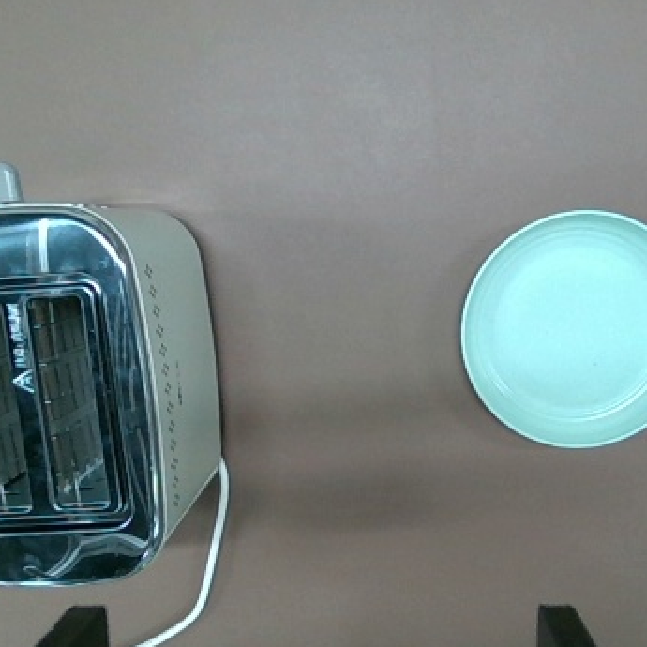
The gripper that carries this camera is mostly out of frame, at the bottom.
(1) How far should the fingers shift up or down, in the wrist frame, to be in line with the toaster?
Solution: up: 53 mm
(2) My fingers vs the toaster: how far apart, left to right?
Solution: left: 194 mm
